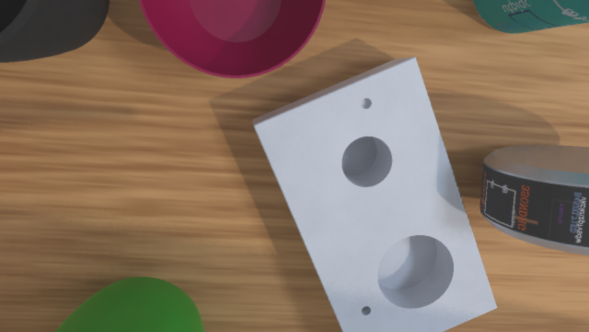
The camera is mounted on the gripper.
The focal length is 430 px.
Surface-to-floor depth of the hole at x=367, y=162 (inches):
1.0 in
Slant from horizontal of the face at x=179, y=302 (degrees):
82 deg
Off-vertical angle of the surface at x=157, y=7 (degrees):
25 deg
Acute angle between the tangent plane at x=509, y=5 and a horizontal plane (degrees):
90 deg
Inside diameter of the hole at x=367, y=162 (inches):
1.0 in
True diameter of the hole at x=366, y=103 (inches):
0.2 in
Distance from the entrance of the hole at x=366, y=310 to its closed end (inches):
0.2 in
